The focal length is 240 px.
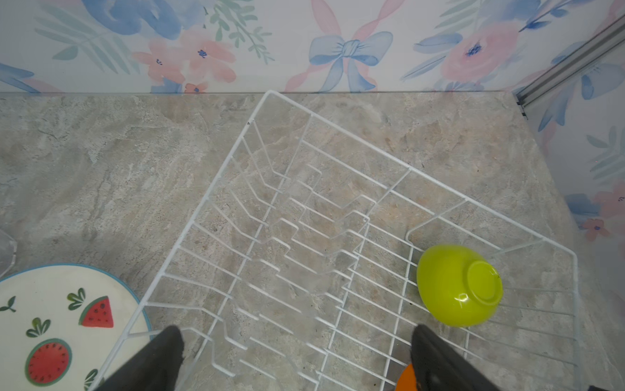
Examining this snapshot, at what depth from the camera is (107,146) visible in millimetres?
335

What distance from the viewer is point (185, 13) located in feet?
1.005

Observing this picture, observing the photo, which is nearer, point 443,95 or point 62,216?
point 62,216

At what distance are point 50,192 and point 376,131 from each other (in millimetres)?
518

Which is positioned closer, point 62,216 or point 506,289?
point 62,216

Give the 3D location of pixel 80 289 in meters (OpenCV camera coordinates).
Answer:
(-0.261, 0.099, 0.245)

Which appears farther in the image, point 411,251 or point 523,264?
point 523,264

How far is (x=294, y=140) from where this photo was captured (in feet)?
1.364

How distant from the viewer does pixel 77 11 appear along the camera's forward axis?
276 millimetres

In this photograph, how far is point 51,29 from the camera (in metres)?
0.284

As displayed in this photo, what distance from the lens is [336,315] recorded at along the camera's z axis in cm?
34.0

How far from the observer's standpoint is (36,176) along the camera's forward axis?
29.9 cm

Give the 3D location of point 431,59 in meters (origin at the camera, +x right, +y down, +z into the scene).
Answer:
(0.224, -0.241, 0.476)

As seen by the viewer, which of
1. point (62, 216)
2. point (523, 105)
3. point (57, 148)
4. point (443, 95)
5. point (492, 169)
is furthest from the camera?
point (523, 105)

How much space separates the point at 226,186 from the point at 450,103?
1.635ft

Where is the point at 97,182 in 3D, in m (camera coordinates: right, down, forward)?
(-0.306, -0.018, 0.316)

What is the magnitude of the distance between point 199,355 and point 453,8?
59.4 cm

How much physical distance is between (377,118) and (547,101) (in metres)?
0.455

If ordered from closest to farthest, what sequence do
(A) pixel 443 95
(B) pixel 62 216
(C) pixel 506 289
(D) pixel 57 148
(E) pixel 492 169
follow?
(B) pixel 62 216 < (D) pixel 57 148 < (C) pixel 506 289 < (E) pixel 492 169 < (A) pixel 443 95

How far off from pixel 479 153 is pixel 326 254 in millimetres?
388

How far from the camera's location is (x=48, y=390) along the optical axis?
0.216 meters

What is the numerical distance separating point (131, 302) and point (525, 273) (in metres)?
0.613

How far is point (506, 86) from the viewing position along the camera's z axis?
601 millimetres
